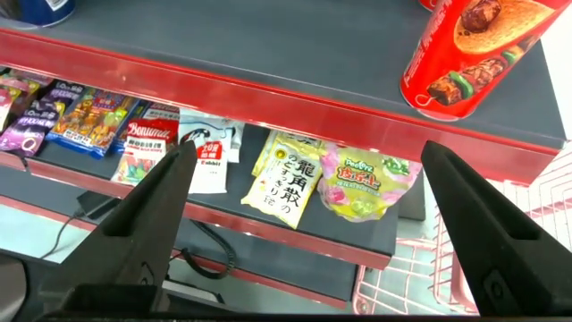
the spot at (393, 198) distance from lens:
52.4 cm
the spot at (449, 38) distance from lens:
18.4 cm
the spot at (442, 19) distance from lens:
18.2 cm
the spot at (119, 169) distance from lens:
66.6 cm
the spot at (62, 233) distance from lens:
108.7 cm
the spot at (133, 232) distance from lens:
8.0 cm
